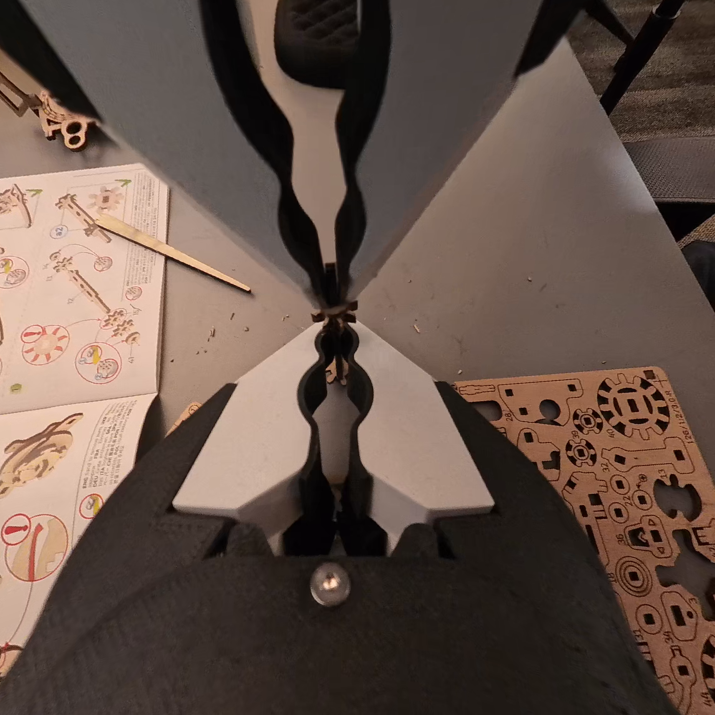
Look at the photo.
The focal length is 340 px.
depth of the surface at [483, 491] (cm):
7
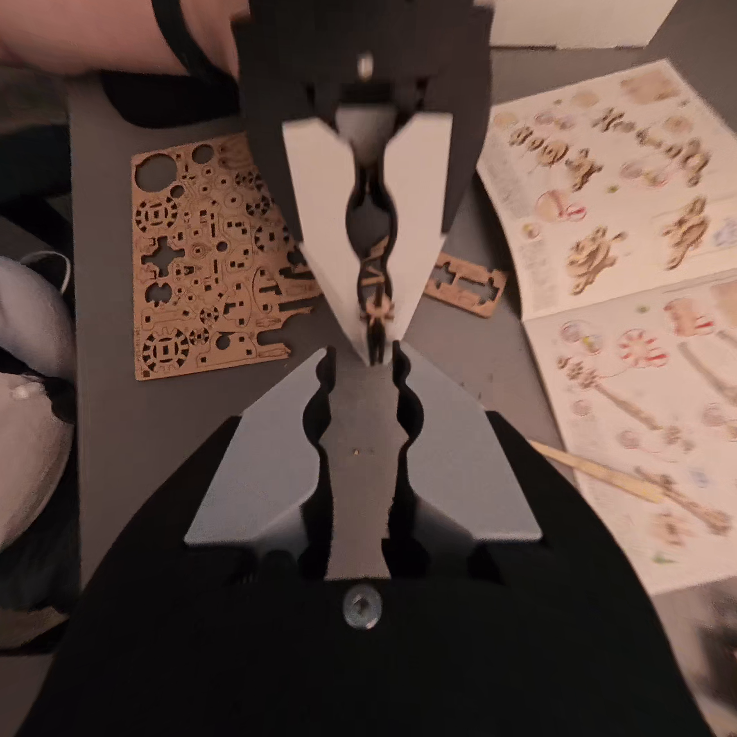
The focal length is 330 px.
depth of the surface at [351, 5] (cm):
11
